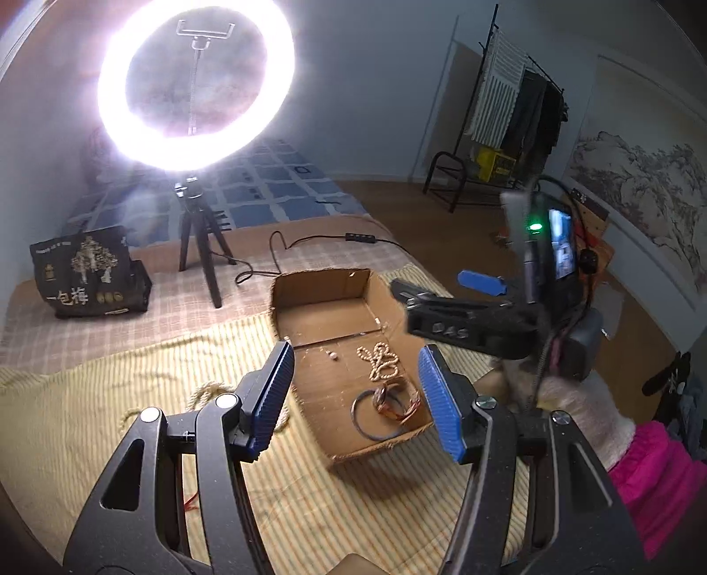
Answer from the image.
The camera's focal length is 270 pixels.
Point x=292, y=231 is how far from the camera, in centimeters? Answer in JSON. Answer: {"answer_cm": 61.3}
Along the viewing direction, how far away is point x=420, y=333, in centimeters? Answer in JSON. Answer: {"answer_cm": 16.8}
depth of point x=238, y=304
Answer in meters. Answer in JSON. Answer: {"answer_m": 0.416}
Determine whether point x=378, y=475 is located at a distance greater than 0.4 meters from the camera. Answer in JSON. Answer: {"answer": false}
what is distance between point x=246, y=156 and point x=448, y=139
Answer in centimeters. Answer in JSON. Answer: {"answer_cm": 178.9}
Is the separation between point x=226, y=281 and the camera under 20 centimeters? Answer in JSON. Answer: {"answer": false}
